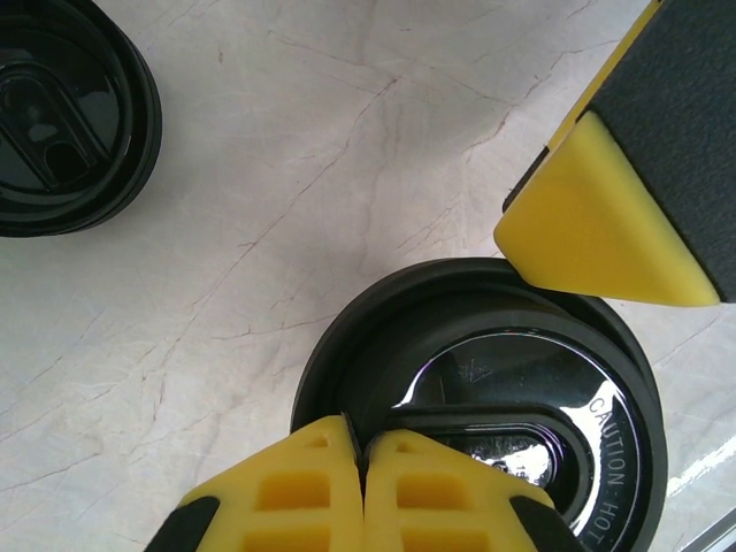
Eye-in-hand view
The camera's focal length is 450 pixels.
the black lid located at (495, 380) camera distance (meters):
0.091
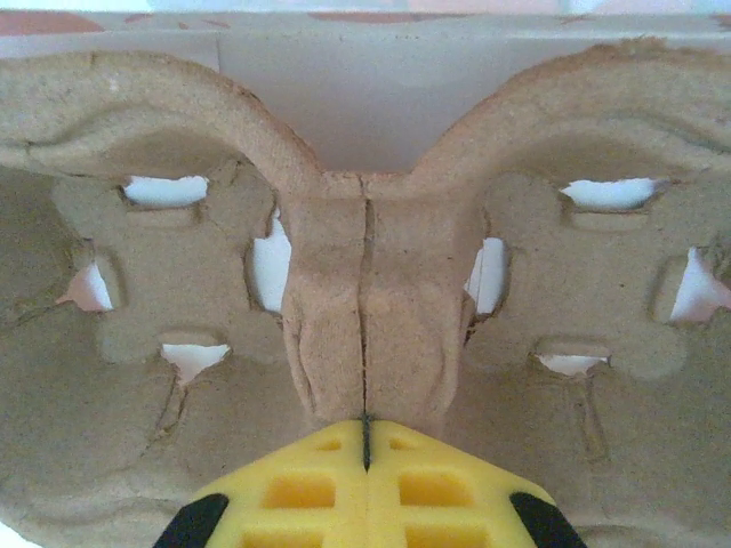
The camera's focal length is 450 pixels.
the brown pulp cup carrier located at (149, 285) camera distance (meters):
0.127
